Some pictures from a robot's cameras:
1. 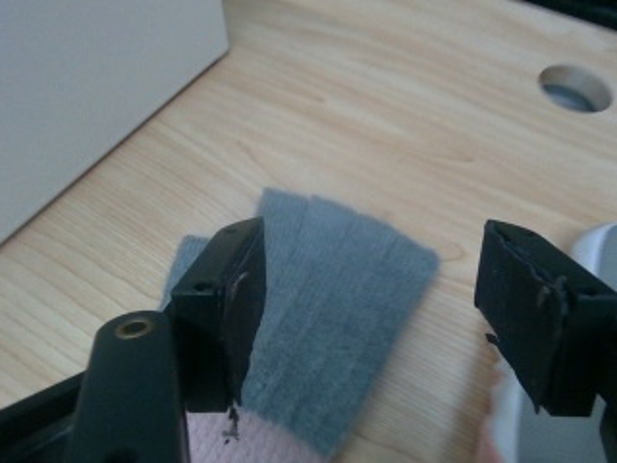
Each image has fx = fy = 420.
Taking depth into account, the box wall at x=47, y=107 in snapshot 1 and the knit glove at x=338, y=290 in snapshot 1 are 0.154 meters apart.
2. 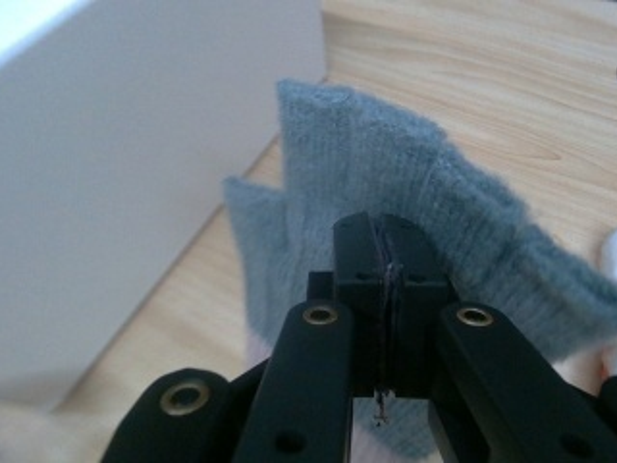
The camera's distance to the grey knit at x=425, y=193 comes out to 0.104 meters.
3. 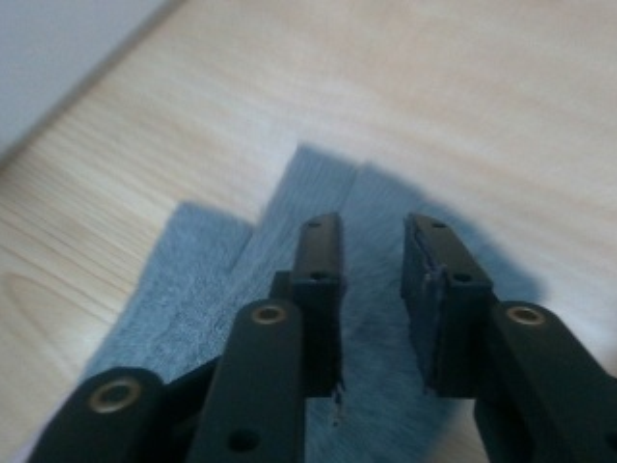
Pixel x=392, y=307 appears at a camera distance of 0.114 meters.
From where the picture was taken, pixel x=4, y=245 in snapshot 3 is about 0.155 meters away.
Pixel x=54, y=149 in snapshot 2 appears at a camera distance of 0.160 meters.
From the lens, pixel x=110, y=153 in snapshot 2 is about 0.182 meters away.
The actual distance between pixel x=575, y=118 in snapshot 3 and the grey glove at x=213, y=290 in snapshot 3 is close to 0.148 meters.
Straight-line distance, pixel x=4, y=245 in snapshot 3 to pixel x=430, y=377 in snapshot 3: 0.154 meters.
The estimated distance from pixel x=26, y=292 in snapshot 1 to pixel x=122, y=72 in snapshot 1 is 0.117 meters.
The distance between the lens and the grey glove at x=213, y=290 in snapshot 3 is 0.134 meters.
